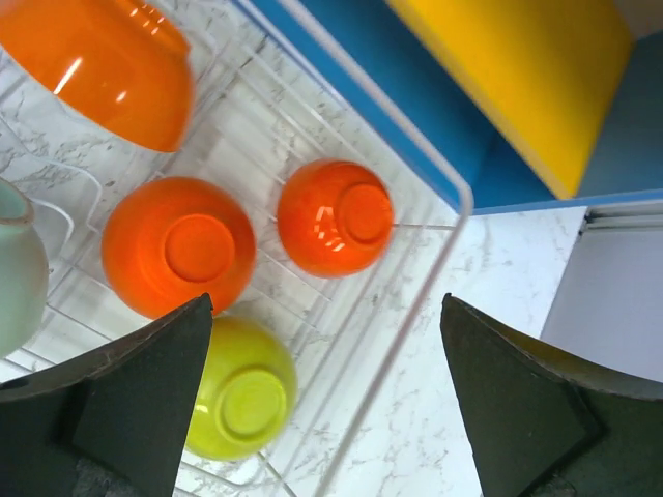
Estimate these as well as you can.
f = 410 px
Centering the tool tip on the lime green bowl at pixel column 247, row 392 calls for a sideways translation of 5.5 centimeters to the left.
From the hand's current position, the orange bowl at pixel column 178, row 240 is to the left.
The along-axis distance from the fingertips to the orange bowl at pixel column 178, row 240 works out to 9.3 centimeters.
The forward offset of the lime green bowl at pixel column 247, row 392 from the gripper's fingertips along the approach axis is 2.5 centimeters.
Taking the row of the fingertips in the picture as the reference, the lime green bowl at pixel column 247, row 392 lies below it.
